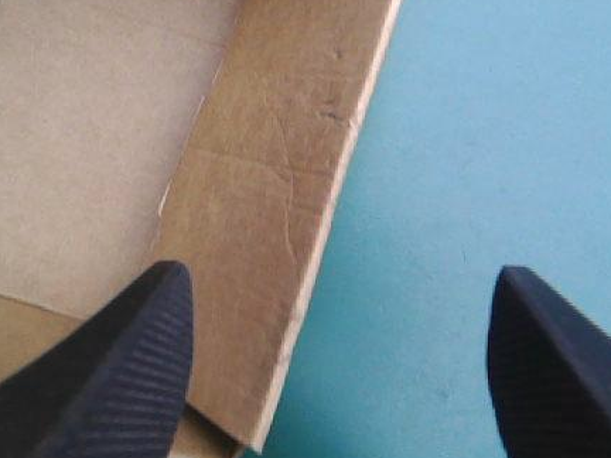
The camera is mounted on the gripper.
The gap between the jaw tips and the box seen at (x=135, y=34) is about 0.253 metres.
